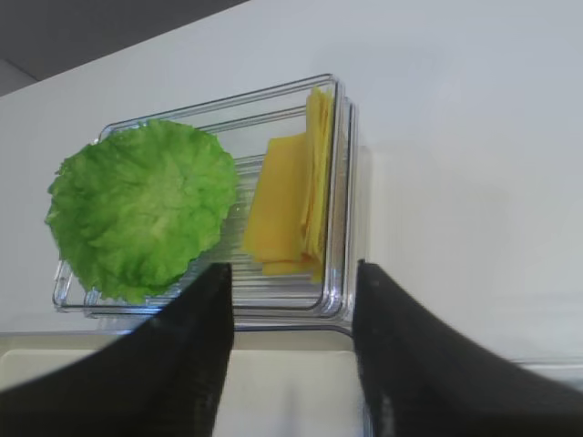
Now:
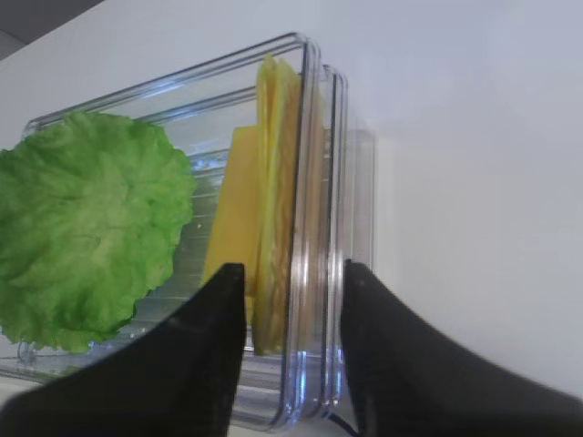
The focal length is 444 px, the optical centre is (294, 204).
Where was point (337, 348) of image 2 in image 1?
[348, 282]
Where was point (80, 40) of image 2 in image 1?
[121, 69]
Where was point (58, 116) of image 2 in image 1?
[130, 122]
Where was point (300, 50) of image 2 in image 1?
[332, 85]
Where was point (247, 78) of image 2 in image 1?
[288, 102]
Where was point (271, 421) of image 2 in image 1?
[312, 306]
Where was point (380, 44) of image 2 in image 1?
[376, 89]
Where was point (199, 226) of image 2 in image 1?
[237, 209]
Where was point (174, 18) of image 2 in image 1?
[210, 59]
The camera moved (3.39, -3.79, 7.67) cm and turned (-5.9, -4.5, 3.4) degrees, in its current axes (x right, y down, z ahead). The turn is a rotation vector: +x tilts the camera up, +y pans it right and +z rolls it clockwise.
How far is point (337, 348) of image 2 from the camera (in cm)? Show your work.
Match in image 1: (348, 282)
Lens distortion: small
Without the rotation = (348, 282) rotated by (5.9, 4.5, -3.4) degrees = (386, 232)
Shift in y = 232 - 348 = -116 px
Pixels from centre = 232 - 204 = 28 px
Depth = (focal length * move down - pixels from centre * move ahead) / shift = (444 * (-3.79) - 28 * 7.67) / (-116) = (-1682.76 - 214.76) / (-116) = -1897.52 / (-116) = 16.4 cm
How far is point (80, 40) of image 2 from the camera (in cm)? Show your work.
Match in image 1: (121, 69)
Lens distortion: small
Without the rotation = (121, 69) rotated by (5.9, 4.5, -3.4) degrees = (146, 32)
Shift in x = 146 - 80 = 66 px
Pixels from centre = 146 - 294 = -148 px
Depth = (focal length * move right - pixels from centre * move ahead) / shift = (444 * 3.39 - (-148) * 7.67) / 66 = (1505.16 - (-1135.16)) / 66 = 2640.32 / 66 = 40.0 cm
